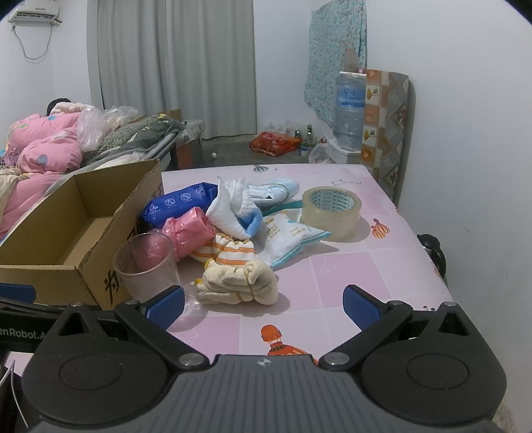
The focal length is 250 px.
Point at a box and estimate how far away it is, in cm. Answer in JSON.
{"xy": [56, 259], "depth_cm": 34.4}
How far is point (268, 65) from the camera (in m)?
2.28
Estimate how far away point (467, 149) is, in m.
0.59
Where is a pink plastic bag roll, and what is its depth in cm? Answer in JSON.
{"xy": [191, 230], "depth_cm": 30.7}
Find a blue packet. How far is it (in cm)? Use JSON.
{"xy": [172, 205], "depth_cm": 34.9}
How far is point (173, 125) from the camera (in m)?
1.16
